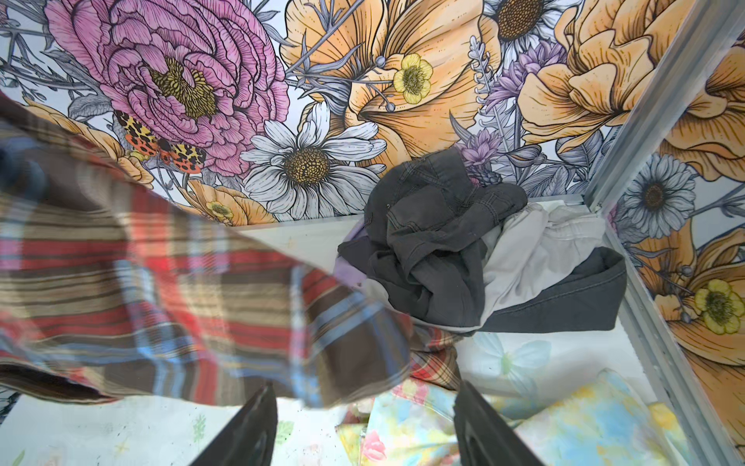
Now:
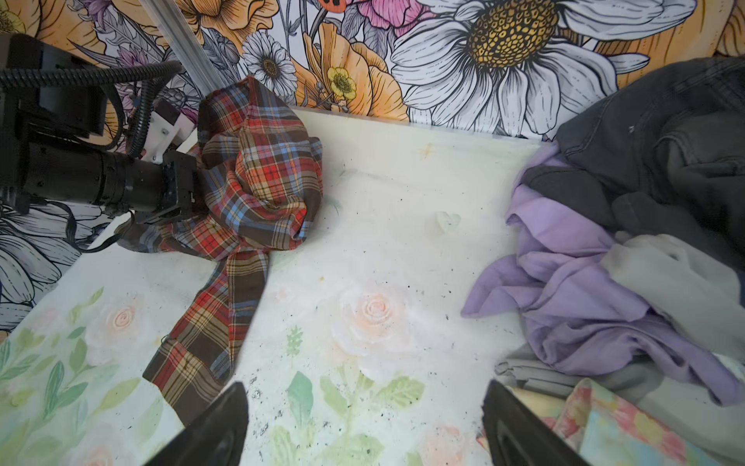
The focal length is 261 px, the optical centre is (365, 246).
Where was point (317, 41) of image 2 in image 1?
[190, 190]
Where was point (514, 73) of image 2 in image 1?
[323, 184]
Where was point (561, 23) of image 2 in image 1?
[330, 157]
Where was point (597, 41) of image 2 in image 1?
[354, 162]
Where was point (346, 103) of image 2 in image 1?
[229, 220]
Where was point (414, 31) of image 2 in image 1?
[251, 174]
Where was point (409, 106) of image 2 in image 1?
[272, 213]
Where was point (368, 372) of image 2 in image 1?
hidden
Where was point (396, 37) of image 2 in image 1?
[242, 179]
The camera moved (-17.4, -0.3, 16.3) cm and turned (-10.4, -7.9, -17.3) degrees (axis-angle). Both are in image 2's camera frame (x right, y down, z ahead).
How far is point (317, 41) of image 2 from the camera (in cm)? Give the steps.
Match in image 1: (190, 190)
Lens distortion: small, but non-square pixels can throw off triangulation
Depth by eye ≈ 46.2 cm
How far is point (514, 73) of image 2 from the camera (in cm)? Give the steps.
Match in image 1: (323, 184)
Lens distortion: small, but non-square pixels can throw off triangulation
Depth by eye ≈ 37.8 cm
